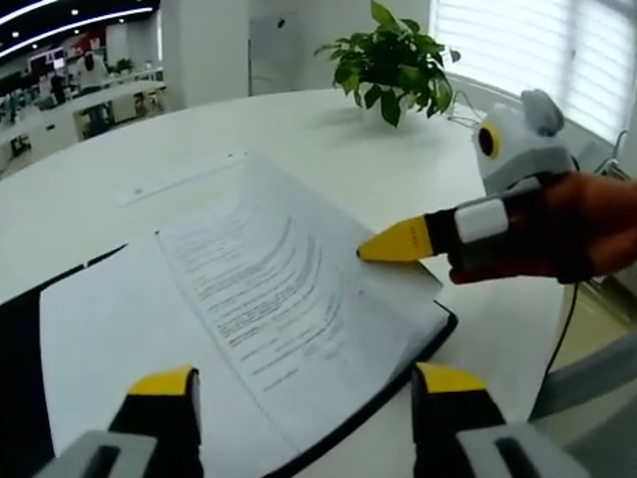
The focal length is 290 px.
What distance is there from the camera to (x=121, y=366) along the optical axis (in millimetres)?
188

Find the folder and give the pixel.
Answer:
(14, 375)

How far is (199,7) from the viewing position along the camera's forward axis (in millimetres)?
1820

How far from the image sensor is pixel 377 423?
0.597 feet

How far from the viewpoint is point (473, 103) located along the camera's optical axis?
183.4 centimetres

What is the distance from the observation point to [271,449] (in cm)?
15.5

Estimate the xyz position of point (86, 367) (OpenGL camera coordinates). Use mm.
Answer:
(-206, -117, -178)

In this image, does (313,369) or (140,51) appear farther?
(140,51)

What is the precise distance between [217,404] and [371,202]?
1.143 feet

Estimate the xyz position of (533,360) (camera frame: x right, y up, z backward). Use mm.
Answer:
(225, -125, -218)

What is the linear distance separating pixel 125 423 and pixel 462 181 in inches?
24.51

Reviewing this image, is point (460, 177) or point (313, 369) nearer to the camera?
point (313, 369)

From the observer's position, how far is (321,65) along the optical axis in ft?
8.362

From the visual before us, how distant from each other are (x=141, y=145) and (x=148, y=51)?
22.744ft

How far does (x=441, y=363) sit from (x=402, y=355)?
0.044 metres

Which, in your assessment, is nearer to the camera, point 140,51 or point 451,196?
point 451,196

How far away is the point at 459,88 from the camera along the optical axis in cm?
185.4

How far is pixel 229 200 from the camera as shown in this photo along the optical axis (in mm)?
409
